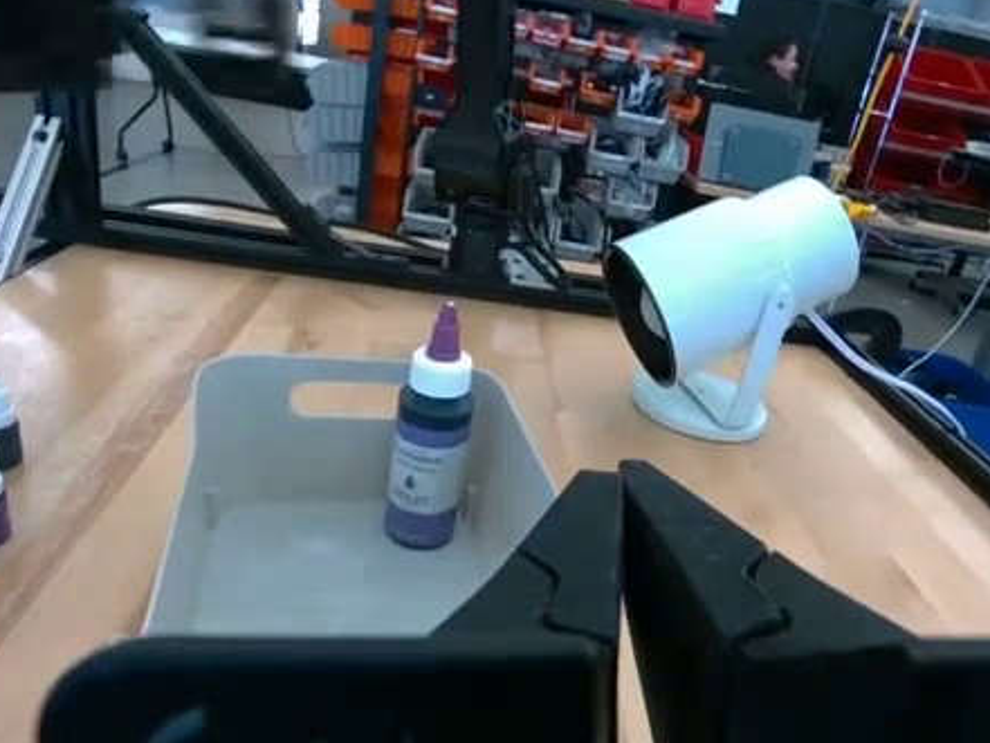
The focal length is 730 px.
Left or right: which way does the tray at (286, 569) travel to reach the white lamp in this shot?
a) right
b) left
a
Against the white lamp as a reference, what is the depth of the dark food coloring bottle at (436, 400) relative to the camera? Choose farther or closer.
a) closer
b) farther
a
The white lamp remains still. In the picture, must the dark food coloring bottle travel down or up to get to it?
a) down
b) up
b
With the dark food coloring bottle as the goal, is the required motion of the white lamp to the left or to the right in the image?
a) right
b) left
b
